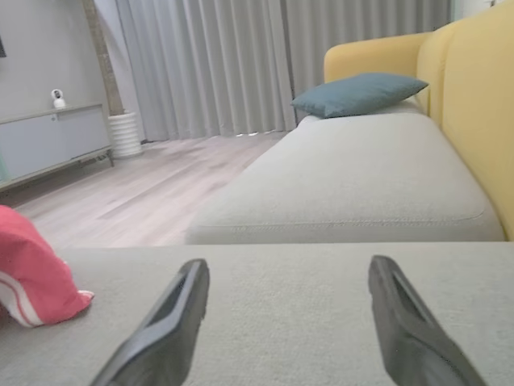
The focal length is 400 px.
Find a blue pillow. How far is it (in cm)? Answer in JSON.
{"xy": [352, 96], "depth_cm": 165.7}
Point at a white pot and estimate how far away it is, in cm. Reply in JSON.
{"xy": [126, 144], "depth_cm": 341.2}
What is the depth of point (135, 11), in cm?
373.1
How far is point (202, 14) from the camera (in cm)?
361.0
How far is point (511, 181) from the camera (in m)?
0.62
